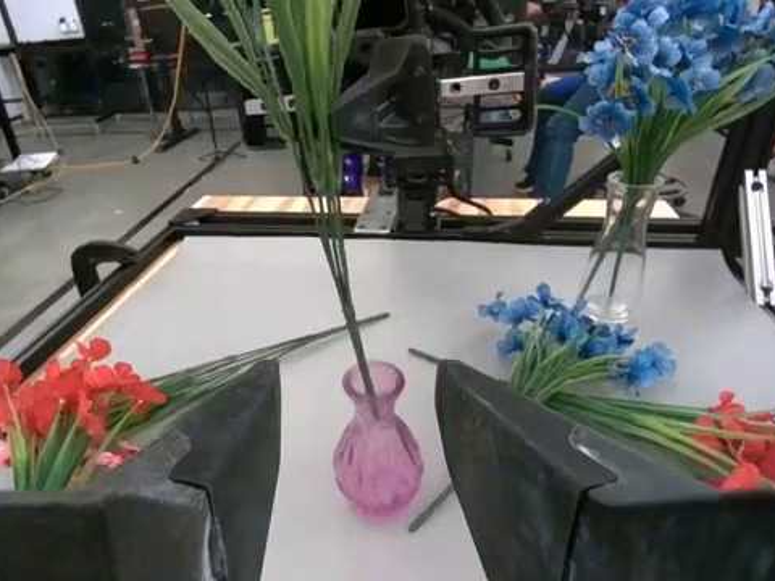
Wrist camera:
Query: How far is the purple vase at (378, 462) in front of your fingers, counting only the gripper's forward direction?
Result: The purple vase at (378, 462) is 18.1 centimetres ahead.
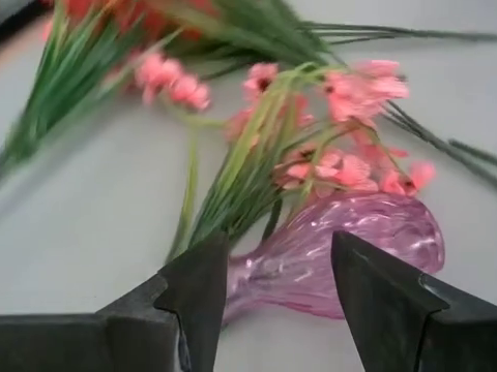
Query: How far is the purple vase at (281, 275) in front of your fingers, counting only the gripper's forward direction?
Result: The purple vase at (281, 275) is 2.4 centimetres ahead.
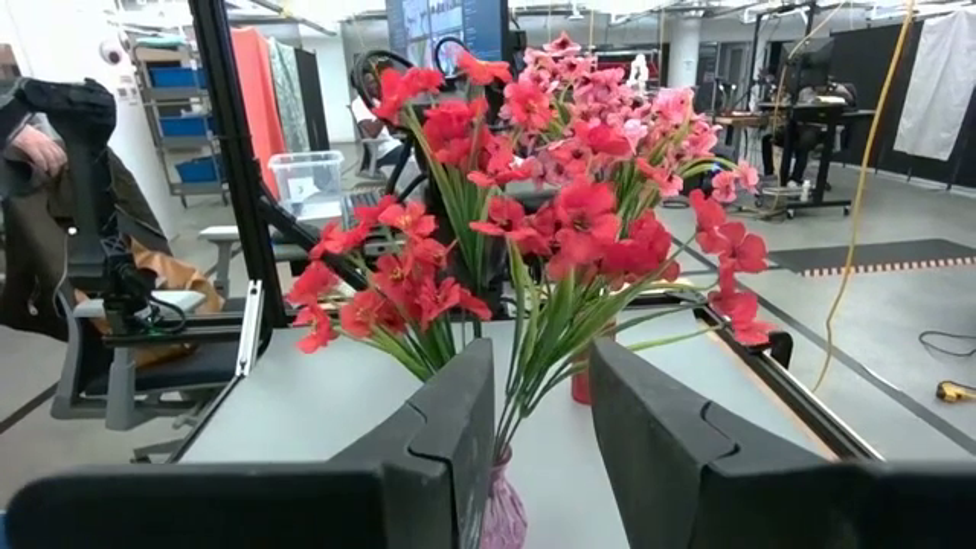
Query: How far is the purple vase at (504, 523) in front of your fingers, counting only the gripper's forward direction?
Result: The purple vase at (504, 523) is 21.3 centimetres ahead.
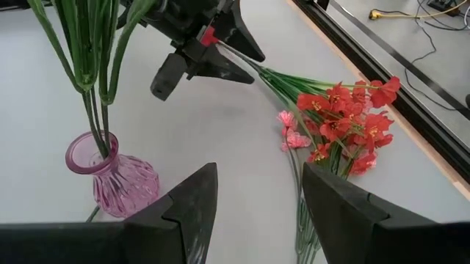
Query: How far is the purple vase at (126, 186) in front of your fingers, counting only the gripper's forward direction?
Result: The purple vase at (126, 186) is 8.5 centimetres ahead.
